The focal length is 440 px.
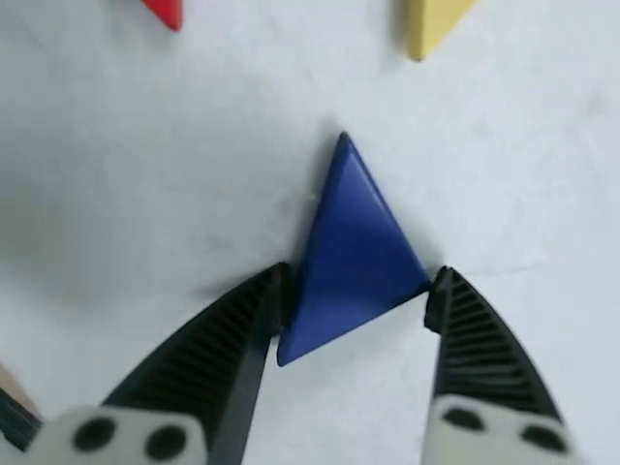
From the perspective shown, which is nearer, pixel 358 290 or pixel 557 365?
pixel 358 290

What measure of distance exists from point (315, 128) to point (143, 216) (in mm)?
52

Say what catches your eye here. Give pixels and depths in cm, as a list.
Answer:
- dark blue triangle [353,252]: 12.2 cm

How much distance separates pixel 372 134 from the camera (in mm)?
118

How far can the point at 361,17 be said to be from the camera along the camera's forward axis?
0.104 metres

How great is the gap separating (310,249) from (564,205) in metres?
0.080

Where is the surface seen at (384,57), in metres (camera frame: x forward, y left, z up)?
(0.110, -0.016, 0.044)

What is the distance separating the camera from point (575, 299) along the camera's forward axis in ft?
0.500

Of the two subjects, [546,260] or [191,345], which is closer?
[191,345]

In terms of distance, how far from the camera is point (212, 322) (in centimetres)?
10.4

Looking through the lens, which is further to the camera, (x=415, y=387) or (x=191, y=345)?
(x=415, y=387)

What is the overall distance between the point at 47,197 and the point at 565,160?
0.472ft

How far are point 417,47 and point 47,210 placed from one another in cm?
10.2

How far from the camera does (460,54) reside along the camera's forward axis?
0.112 meters

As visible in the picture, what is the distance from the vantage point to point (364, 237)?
0.121 meters

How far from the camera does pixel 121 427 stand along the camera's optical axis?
0.074m

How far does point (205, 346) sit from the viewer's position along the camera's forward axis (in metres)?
0.097

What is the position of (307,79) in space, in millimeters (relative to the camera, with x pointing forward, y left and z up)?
(110, 3, 38)
